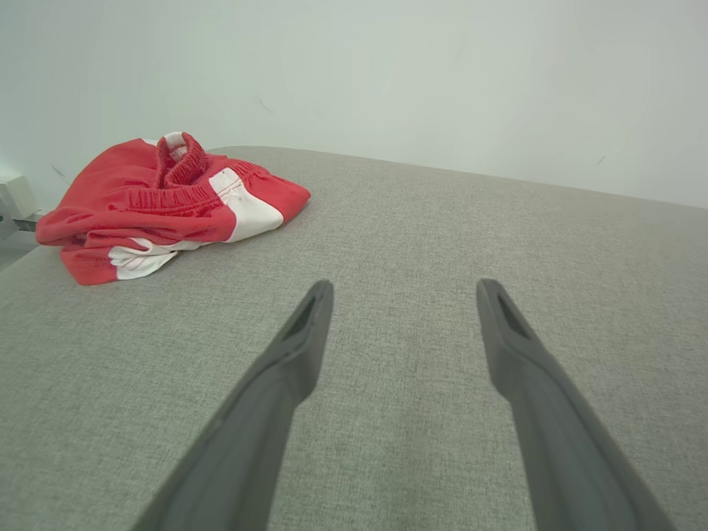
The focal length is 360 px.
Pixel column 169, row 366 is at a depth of 22 centimetres.
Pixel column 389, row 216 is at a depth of 34 centimetres.
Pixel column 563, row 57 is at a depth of 51 centimetres.
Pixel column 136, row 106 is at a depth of 71 centimetres.
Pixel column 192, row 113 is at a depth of 69 centimetres.
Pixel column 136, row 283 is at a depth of 27 centimetres.
